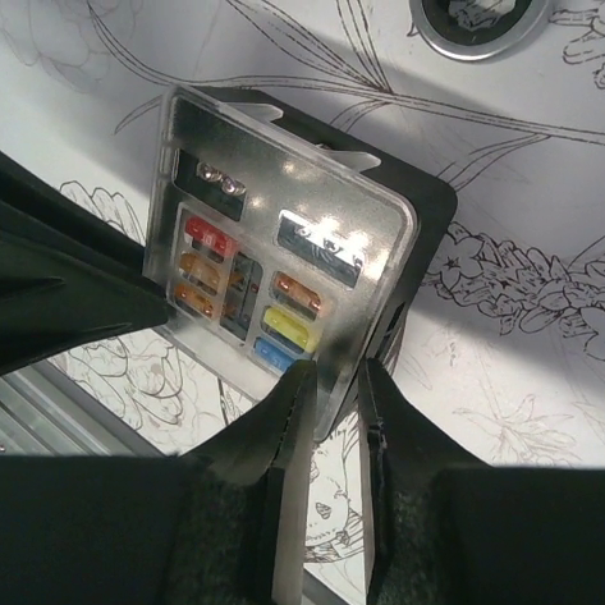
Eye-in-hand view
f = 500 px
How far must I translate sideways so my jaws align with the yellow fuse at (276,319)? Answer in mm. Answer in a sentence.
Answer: That's 14 millimetres to the left.
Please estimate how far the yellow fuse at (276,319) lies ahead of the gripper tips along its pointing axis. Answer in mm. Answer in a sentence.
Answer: That'd be 13 millimetres.
